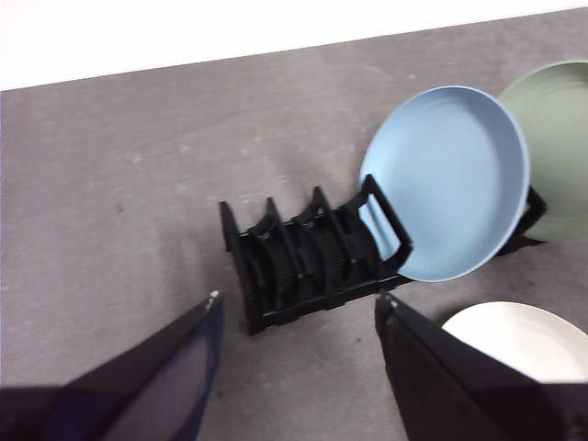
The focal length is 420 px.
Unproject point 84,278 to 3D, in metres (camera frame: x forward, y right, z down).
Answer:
(0.465, -0.240, 0.064)

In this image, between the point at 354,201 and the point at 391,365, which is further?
the point at 354,201

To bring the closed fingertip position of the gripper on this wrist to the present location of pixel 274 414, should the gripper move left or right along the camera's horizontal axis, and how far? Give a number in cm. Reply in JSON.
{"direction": "left", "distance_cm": 2.6}

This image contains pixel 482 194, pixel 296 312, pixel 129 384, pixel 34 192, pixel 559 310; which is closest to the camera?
pixel 129 384

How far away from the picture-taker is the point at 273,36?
74.8 cm

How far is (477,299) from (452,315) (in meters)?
0.039

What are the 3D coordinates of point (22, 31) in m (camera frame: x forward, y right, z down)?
(0.604, -0.404, -0.276)

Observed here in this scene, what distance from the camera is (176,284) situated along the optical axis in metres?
0.468

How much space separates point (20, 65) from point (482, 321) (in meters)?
0.737

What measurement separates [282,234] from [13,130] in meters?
0.455

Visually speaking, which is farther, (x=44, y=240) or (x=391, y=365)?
(x=44, y=240)

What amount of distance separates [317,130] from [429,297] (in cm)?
30.6

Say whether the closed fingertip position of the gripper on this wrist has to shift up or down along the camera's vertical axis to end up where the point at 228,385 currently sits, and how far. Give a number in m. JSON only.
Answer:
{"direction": "down", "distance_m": 0.129}

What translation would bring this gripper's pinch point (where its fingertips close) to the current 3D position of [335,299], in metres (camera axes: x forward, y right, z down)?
(0.330, 0.037, 0.056)

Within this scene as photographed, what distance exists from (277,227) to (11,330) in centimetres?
29.0

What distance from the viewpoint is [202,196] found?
0.549 metres

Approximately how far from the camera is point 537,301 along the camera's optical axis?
18.90 inches

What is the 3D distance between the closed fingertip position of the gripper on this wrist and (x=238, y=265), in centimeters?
27.9

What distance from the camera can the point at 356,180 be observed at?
58.4 cm

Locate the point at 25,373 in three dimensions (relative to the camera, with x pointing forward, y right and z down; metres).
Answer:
(0.400, -0.264, 0.146)

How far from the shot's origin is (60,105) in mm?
641

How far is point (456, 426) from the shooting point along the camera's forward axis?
0.081 metres

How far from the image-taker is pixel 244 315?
45.1cm

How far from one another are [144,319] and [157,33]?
1.551 ft

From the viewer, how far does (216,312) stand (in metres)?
0.116

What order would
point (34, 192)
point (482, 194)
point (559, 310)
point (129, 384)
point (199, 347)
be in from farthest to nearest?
point (34, 192), point (559, 310), point (482, 194), point (199, 347), point (129, 384)

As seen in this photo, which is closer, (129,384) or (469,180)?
(129,384)
